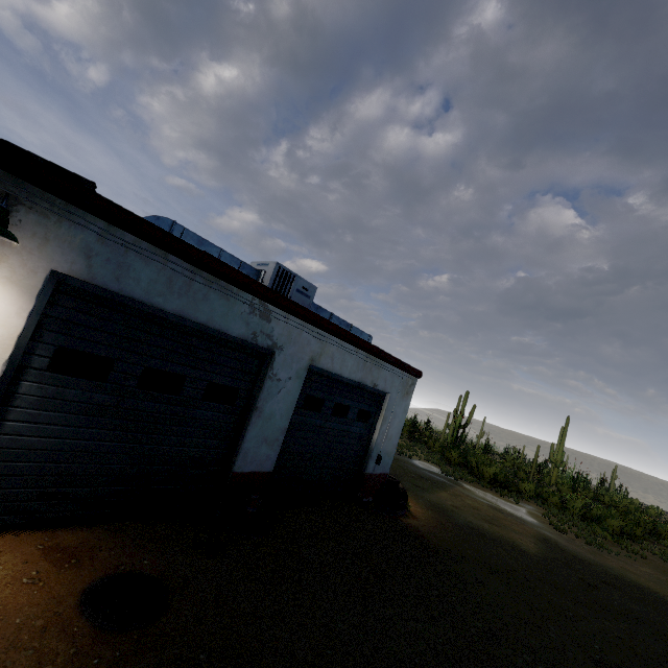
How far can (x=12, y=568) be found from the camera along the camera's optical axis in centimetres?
367

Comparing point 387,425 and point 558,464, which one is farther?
point 558,464

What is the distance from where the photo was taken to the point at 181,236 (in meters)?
6.11

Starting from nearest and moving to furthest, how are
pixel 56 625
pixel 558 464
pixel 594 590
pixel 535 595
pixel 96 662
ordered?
pixel 96 662, pixel 56 625, pixel 535 595, pixel 594 590, pixel 558 464

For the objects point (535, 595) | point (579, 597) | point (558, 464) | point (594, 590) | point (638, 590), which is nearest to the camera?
point (535, 595)

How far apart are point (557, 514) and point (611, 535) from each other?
123 inches

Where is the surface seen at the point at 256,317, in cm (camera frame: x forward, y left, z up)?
(612, 143, 30)

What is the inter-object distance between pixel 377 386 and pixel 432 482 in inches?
477

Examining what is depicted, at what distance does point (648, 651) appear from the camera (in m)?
7.17

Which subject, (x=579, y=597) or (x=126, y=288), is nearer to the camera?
(x=126, y=288)

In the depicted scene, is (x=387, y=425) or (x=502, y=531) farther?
(x=502, y=531)

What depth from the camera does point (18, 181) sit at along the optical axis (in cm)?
363

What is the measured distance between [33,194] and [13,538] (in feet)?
13.5

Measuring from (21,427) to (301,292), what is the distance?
17.8 feet

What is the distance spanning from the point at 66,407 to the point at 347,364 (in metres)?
5.45

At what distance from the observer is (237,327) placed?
587 centimetres

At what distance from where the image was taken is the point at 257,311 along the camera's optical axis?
20.1ft

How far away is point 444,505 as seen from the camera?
45.6ft

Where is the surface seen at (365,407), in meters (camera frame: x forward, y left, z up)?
(9.43, -0.90, -2.08)

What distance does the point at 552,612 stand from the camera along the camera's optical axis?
24.5 feet

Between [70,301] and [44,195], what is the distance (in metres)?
1.24

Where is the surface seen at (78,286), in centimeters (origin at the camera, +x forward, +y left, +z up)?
(425, 325, 60)

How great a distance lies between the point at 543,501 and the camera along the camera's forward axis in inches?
1030
